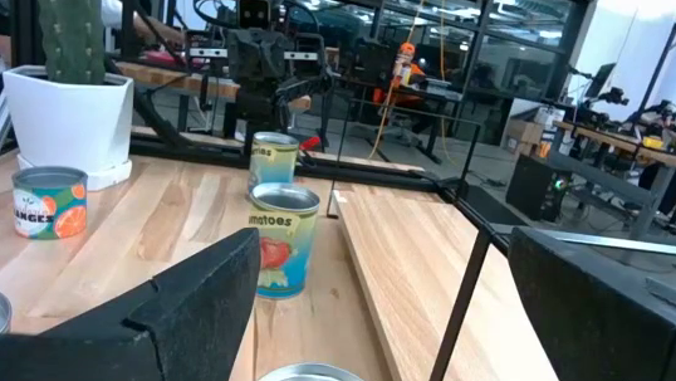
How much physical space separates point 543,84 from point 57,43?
472.8 cm

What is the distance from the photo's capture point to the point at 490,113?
14.740 feet

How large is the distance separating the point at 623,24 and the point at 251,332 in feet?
16.261

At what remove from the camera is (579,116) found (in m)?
3.537

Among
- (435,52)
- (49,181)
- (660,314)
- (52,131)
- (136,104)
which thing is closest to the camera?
(660,314)

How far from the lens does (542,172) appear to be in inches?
138.64

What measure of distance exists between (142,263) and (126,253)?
0.026m

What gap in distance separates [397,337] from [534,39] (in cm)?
475.7

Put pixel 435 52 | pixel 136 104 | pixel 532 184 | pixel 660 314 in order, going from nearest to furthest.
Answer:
pixel 660 314
pixel 136 104
pixel 532 184
pixel 435 52

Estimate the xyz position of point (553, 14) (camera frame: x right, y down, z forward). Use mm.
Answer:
(2277, -1856, 4126)

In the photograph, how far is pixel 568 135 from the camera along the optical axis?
3.696 m

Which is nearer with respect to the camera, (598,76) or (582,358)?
(582,358)

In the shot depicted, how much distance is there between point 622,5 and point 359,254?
4.848 meters

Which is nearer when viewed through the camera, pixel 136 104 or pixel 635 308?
pixel 635 308

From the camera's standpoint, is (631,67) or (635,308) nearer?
(635,308)

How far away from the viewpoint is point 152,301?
69 millimetres

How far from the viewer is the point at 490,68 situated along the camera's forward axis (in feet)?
14.355

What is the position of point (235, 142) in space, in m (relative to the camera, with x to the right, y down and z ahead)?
(-0.212, -0.100, 0.863)

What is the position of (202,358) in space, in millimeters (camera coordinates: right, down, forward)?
(-25, 31, 77)

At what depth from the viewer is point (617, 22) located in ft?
12.843

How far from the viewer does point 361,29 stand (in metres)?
3.889

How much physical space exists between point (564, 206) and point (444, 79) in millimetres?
1686

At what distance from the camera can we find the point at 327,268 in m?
0.473
